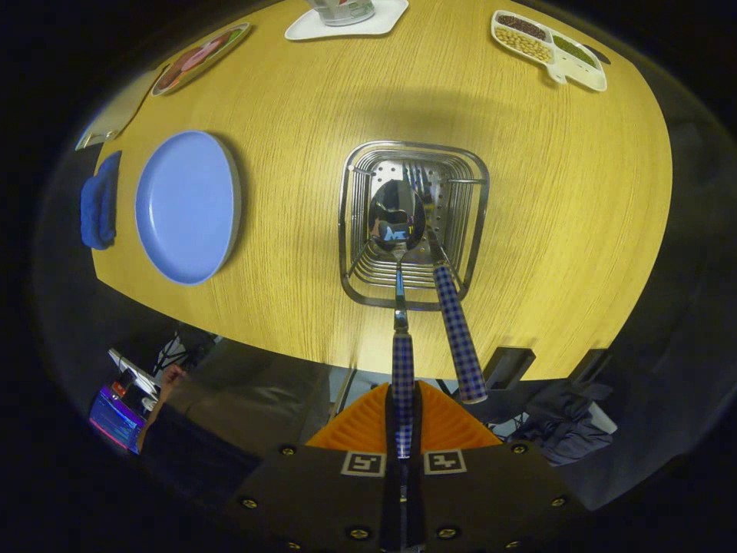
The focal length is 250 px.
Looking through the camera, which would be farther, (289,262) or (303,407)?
(303,407)

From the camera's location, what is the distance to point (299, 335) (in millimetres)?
304

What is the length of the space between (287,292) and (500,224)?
244 mm

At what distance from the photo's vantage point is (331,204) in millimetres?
234

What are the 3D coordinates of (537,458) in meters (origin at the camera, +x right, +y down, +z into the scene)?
(0.050, 0.066, 0.045)

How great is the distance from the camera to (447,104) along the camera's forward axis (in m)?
0.18

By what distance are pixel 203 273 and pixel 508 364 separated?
41.9 centimetres

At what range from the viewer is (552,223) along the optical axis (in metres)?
0.20

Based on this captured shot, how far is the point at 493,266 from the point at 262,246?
0.25m

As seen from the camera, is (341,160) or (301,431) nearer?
(341,160)

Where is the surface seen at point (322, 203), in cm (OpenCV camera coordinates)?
(-4.6, -8.1, 23.5)

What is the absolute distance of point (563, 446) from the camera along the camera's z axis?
19.84 inches

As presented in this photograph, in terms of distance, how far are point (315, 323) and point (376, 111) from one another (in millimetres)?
271

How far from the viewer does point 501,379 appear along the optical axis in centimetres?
29.1

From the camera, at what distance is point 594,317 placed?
0.788 ft

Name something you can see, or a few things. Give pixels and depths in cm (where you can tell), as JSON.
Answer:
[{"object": "fork", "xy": [446, 292], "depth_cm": 14.1}, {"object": "blue plate", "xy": [186, 206]}, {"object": "wire cutlery holder", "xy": [454, 217]}, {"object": "patterned tray", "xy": [200, 57]}, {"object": "yellow wooden table", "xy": [292, 253], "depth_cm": 26.1}, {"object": "glass", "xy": [346, 17]}]

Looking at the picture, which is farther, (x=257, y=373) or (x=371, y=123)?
(x=257, y=373)

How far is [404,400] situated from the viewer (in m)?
0.11
